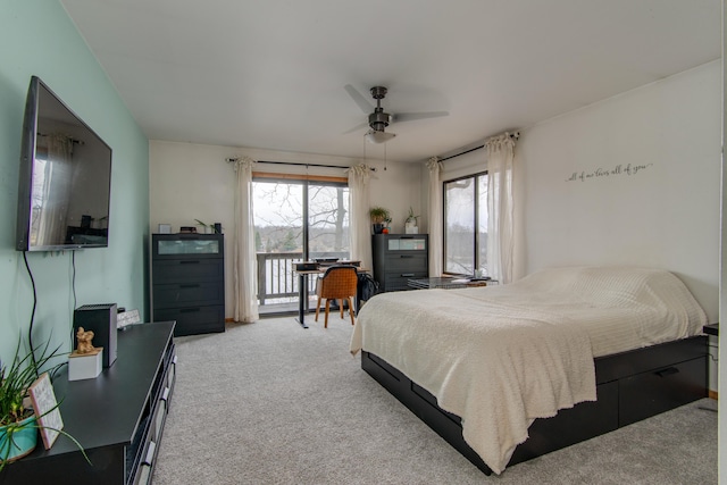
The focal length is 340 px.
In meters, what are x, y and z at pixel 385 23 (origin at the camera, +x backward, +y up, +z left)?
(-2.03, 1.31, -0.13)

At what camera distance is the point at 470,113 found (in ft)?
11.5

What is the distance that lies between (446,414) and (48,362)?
2.09 meters

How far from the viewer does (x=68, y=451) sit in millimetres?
1039

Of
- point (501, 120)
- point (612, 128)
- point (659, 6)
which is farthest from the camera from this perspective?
point (501, 120)

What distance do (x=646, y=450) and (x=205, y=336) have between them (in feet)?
13.6

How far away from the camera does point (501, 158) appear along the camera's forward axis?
406cm

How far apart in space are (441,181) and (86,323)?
4699 millimetres

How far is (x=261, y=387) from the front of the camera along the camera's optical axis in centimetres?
270

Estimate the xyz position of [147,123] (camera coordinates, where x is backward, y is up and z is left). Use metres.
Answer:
(-3.80, 1.33, 2.42)

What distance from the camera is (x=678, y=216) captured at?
263cm

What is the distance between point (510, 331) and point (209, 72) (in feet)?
9.13

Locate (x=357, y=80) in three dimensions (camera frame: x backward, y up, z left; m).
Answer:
(-2.74, 1.31, 0.05)

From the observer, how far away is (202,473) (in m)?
1.71

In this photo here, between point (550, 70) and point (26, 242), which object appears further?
point (550, 70)

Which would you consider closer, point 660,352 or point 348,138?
point 660,352

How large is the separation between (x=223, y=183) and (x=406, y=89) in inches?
121

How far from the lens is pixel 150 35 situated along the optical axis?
2.16 meters

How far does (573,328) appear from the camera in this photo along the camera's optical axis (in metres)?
1.93

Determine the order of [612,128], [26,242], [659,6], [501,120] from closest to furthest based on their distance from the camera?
[26,242], [659,6], [612,128], [501,120]

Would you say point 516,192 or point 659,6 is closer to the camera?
point 659,6

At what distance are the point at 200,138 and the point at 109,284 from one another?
2.37 meters

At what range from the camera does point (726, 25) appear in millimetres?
541
